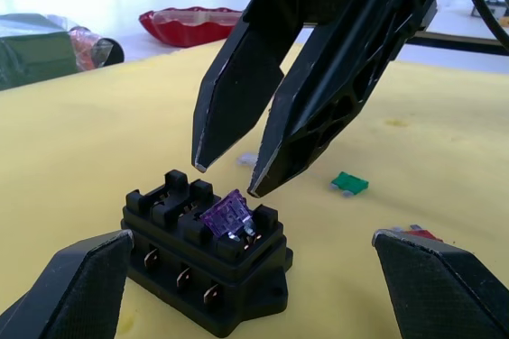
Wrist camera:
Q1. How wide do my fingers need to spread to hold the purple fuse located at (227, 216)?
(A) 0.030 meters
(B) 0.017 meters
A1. B

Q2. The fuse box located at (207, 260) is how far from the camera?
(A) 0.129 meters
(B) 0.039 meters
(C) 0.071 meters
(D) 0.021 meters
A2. A

